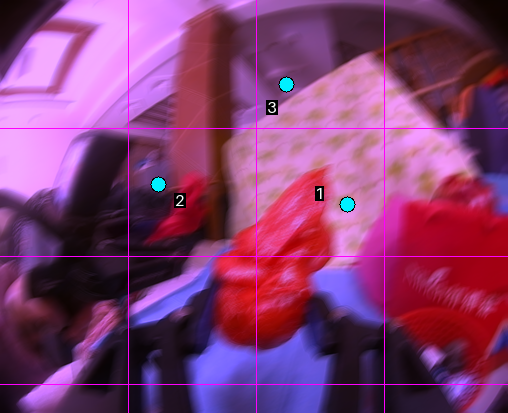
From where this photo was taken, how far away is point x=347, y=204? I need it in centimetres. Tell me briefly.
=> About 103 cm.
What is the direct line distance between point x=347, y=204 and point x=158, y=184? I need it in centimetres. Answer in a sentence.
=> My estimate is 410 cm.
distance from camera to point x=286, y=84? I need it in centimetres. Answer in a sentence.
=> Point x=286, y=84 sits about 307 cm away.
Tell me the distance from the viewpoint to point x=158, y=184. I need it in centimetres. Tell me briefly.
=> About 397 cm.
